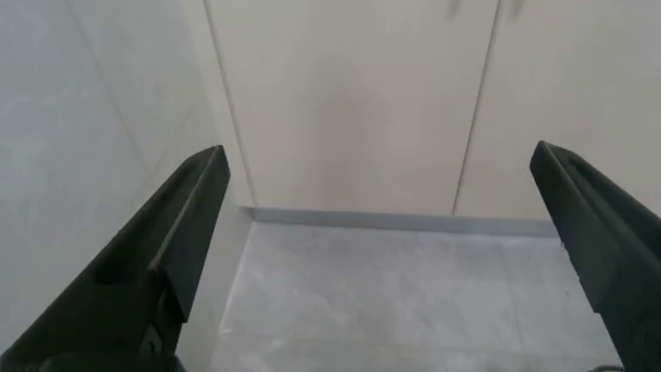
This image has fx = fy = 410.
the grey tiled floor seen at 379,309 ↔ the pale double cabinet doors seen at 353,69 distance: 44.2 centimeters
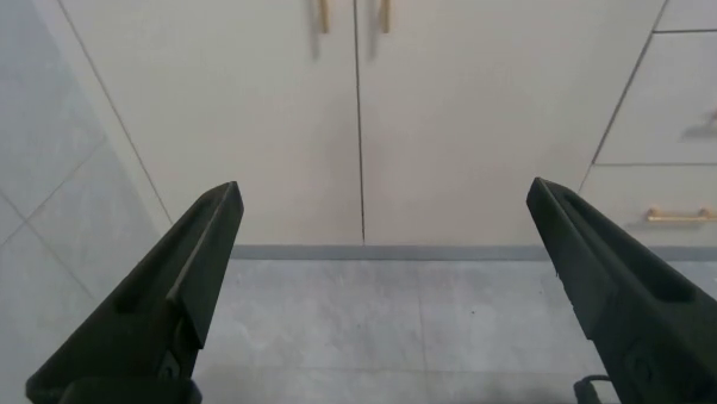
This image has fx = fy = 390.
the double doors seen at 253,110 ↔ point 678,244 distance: 87.8 centimeters
